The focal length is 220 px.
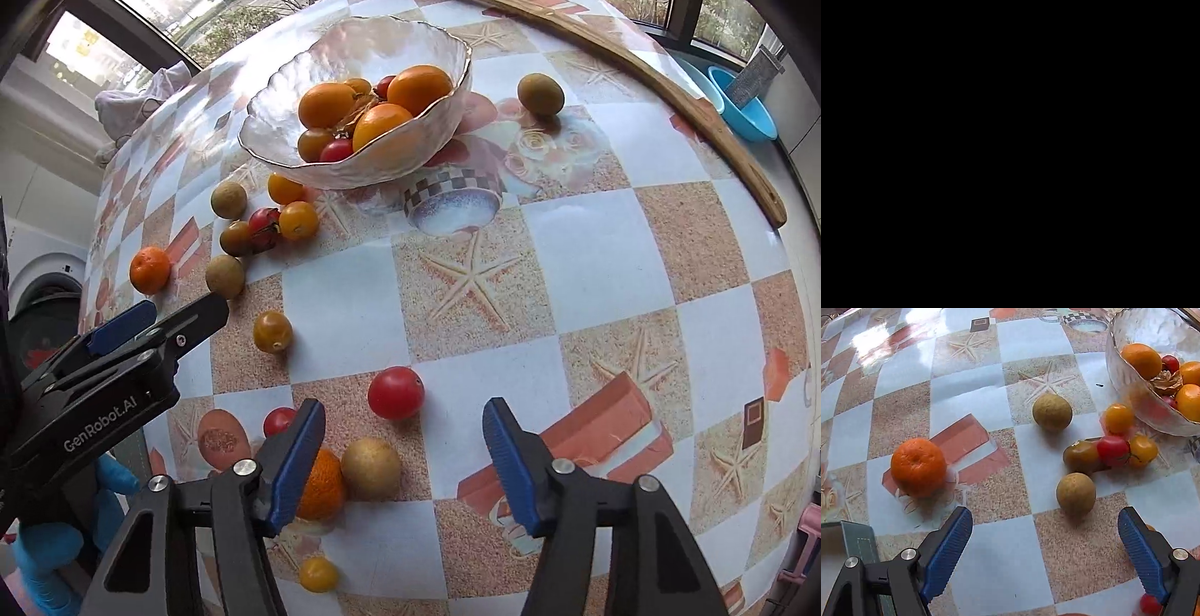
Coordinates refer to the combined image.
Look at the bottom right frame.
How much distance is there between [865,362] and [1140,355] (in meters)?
0.291

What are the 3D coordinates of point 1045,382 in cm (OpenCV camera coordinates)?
(2.7, -6.4, 16.9)

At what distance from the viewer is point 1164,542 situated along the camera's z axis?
71 mm

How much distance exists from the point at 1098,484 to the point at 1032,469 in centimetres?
4.6

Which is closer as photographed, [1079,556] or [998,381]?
[1079,556]

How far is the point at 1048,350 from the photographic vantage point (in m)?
0.179

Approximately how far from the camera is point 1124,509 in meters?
0.102

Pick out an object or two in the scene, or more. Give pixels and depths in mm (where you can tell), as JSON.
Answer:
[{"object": "mandarin", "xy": [918, 466], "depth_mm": 126}, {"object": "glass bowl", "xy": [1143, 309]}, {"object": "brown round fruit", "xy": [1076, 494], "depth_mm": 120}]

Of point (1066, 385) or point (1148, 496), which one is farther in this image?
point (1066, 385)

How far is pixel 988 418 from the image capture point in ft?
0.537

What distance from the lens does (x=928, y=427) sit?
16.7 centimetres

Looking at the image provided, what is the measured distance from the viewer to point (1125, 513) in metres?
0.099

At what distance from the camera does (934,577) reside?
0.239ft

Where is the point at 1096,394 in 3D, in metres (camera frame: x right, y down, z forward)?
(0.068, -0.054, 0.162)

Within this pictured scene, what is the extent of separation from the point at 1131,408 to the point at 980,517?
131 mm

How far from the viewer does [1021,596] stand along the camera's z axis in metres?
0.125

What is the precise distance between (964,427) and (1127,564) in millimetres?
154

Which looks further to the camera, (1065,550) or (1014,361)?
(1014,361)
